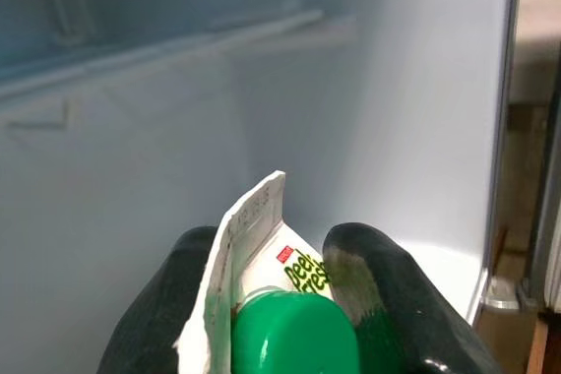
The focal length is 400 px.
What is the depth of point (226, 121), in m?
0.32
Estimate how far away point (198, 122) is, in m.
0.29
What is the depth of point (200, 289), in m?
0.06
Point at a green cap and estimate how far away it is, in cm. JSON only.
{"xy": [295, 365], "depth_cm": 6.6}
